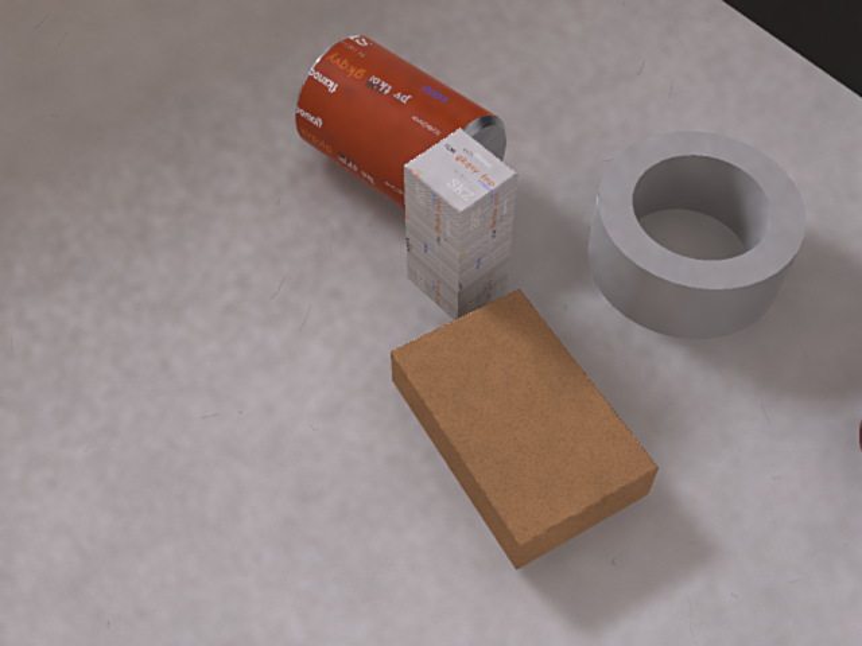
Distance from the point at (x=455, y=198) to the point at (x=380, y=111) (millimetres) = 102
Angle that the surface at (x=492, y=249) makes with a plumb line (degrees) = 0
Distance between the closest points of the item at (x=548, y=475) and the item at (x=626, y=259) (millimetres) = 53
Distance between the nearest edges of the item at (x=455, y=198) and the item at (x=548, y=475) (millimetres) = 15
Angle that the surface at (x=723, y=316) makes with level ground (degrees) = 90
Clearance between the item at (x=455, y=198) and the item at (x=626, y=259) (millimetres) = 51
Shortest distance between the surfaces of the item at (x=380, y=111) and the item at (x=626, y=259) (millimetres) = 62
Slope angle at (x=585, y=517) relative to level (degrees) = 89
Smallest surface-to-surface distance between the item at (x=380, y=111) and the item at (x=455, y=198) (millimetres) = 6
